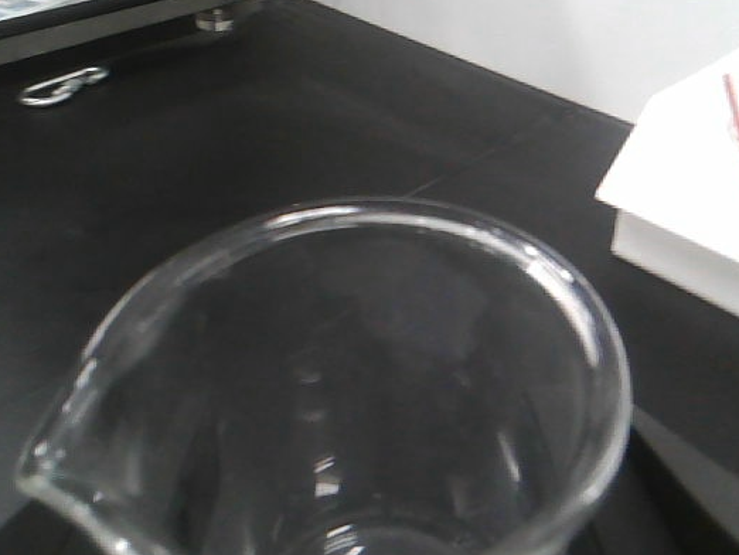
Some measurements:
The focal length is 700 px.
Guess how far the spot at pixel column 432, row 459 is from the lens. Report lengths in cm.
11.9
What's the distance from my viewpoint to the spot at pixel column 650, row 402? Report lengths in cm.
41.8
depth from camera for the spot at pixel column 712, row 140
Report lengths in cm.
51.9
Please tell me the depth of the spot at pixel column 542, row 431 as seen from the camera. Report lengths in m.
0.104
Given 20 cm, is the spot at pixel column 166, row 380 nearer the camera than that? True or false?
true
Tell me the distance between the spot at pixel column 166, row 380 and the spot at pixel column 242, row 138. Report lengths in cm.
57.7
